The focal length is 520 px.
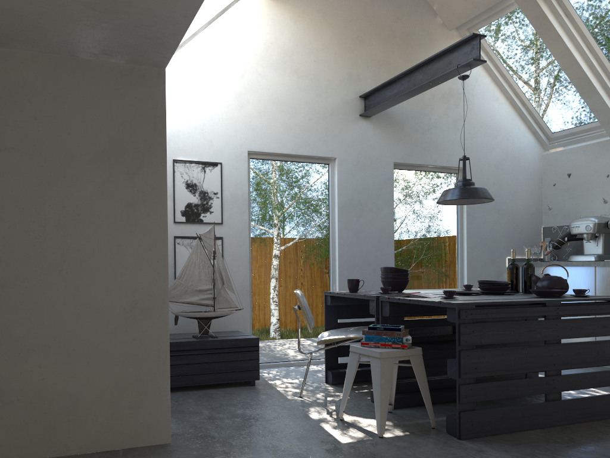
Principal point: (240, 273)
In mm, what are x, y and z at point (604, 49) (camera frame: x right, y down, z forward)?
(3553, -2174, 5056)

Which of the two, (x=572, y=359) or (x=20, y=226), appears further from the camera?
(x=572, y=359)

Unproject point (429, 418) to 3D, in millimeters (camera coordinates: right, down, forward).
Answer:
(1233, 958, 3435)

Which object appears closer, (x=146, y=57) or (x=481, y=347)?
(x=146, y=57)

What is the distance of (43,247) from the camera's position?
2.74 meters

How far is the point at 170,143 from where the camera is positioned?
4779 millimetres

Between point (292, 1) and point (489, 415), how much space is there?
4220 mm

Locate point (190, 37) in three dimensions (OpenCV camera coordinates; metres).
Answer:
(-0.35, -1.76, 3.89)

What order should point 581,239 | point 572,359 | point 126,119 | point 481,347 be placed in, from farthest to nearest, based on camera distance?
point 581,239 > point 481,347 > point 572,359 > point 126,119

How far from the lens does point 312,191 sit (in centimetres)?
538

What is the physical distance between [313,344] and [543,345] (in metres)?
2.47

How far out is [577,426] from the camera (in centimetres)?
327

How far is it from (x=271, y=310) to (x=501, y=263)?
116 inches

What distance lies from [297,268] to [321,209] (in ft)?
2.22

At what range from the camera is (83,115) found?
280 cm

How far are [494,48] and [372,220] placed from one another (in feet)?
8.15

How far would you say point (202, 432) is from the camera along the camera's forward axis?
3.16 meters

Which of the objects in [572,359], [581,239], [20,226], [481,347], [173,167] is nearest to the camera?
[20,226]

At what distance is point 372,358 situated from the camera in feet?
10.4

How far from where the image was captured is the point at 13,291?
269 cm

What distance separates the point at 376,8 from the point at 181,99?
2435mm

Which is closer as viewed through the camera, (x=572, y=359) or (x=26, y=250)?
(x=26, y=250)

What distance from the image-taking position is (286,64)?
203 inches
